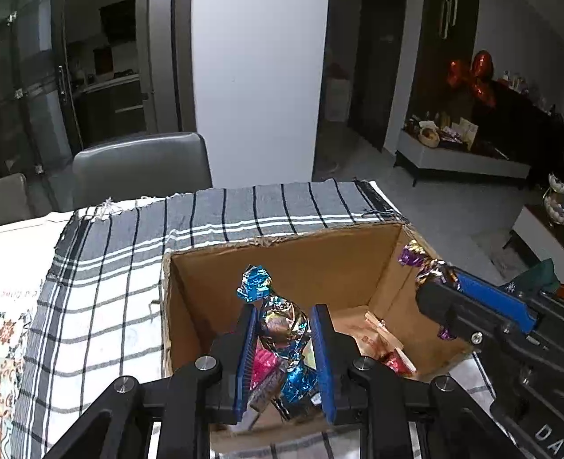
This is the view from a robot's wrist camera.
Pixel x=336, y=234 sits 24.6 cm from the camera.
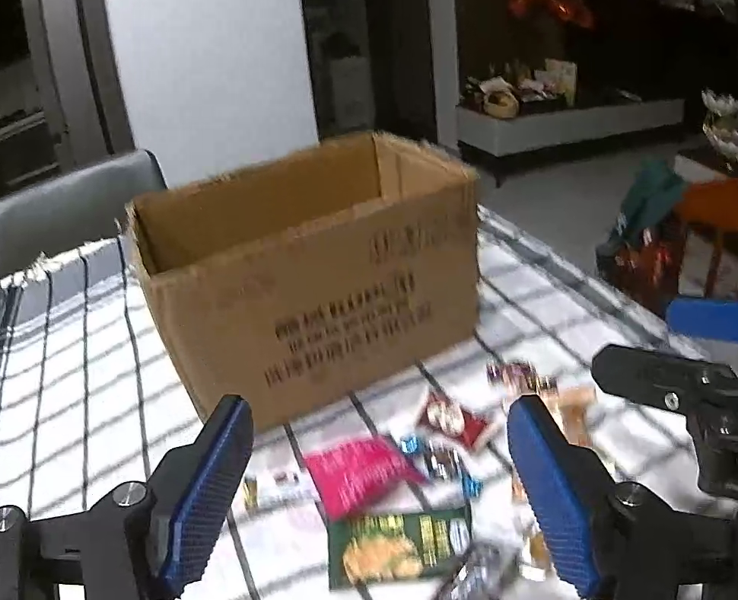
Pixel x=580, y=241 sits 189.6 cm from the camera.
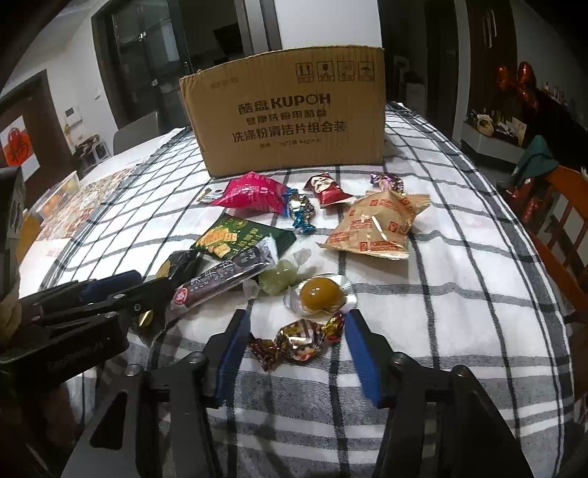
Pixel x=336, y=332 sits 12.7 cm from the camera.
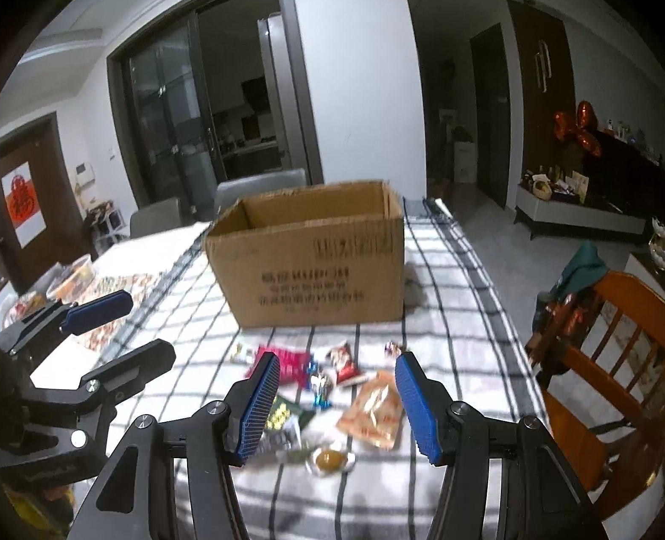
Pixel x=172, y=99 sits 129.9 cm from the camera.
